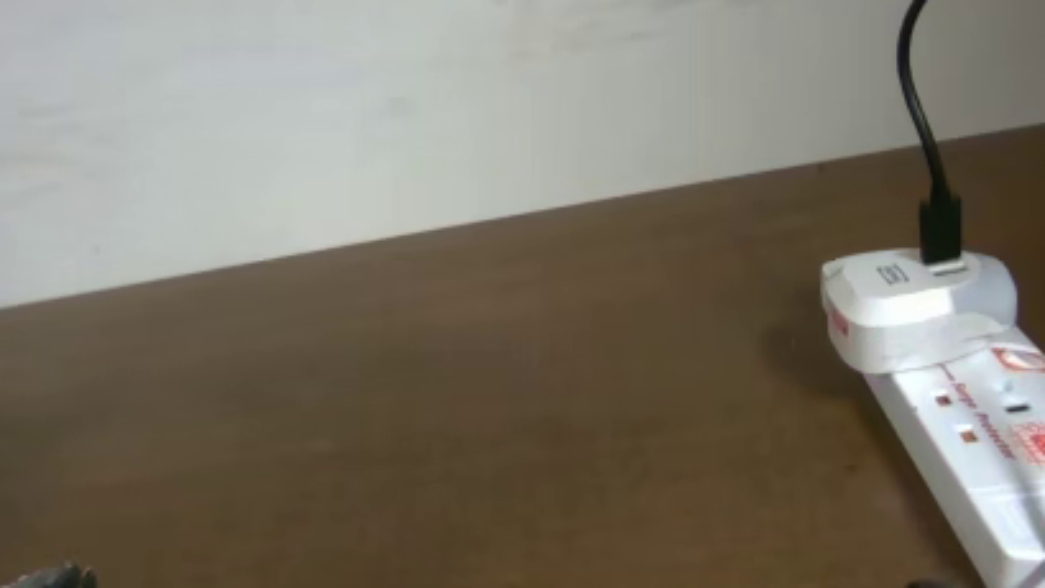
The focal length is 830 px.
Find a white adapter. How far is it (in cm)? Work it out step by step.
Location: (913, 313)
Edges: (919, 254), (919, 366)
Span in the image = 366 - 254 = 112 px
Actual span ≈ 4.7 cm
Depth = focal length · actual span / span in the image = 830 · 4.7 / 112 = 34.8 cm
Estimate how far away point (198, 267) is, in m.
0.661
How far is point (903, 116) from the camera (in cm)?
59.3
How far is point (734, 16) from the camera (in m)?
0.562
